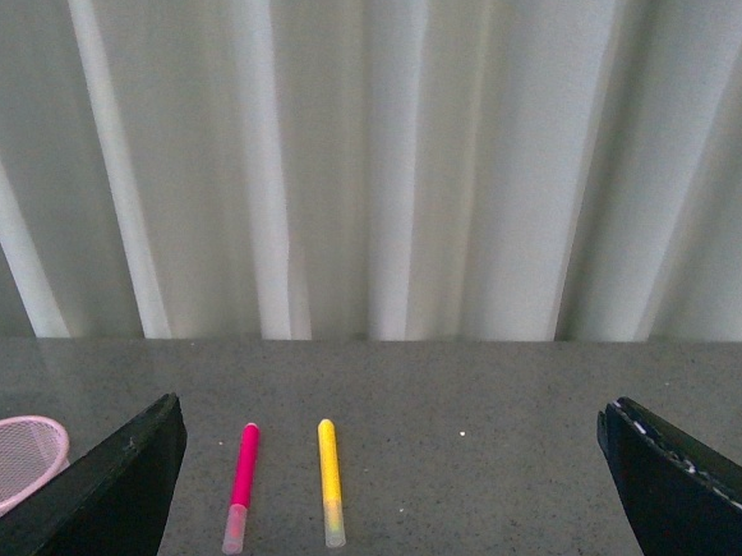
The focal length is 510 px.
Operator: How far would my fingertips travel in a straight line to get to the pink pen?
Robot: Roughly 402 millimetres
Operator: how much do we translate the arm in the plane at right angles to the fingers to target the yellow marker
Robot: Left 17 millimetres, then down 294 millimetres
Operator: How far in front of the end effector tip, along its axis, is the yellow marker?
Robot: Roughly 218 millimetres
